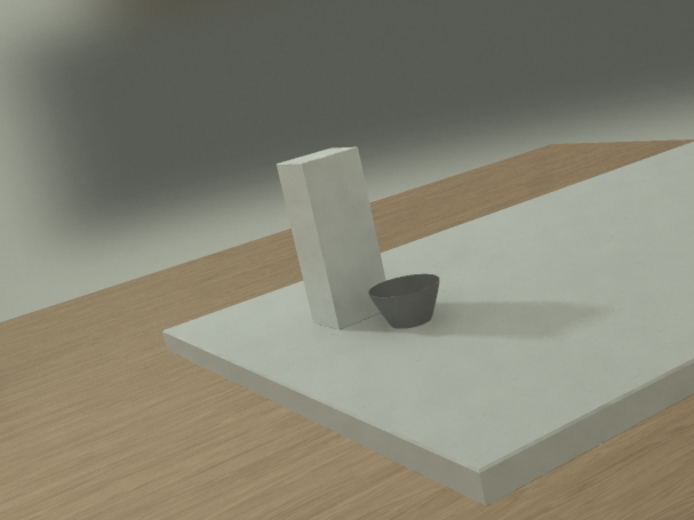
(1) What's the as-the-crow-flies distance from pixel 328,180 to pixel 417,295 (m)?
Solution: 0.17
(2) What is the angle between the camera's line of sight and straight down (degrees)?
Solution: 77
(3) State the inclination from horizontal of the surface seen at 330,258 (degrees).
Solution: 90
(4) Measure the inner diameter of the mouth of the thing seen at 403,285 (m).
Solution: 0.08
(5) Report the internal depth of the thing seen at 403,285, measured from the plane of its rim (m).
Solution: 0.04
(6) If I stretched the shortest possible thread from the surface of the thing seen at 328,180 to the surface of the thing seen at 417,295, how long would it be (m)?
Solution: 0.02
